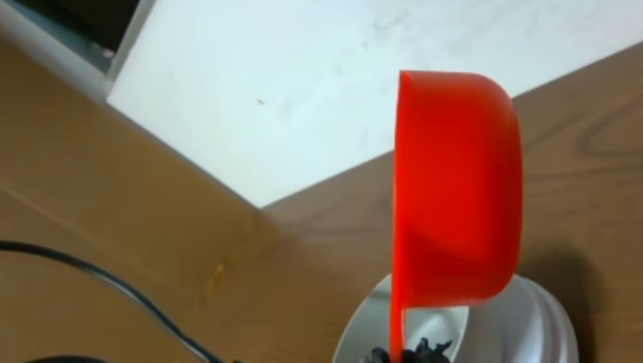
[INFO] camera depth of the single red scoop near x=457, y=184: 9.1 cm.
[INFO] the surface at x=81, y=120 depth estimate: 103.5 cm.
[INFO] camera-nearest of the surface at x=128, y=313 and the surface at x=606, y=254: The surface at x=606, y=254.
[INFO] measured depth of the surface at x=613, y=199: 35.9 cm.
[INFO] distant one of the surface at x=183, y=313, the surface at x=355, y=252: The surface at x=183, y=313.
[INFO] measured depth of the surface at x=151, y=194: 106.1 cm.
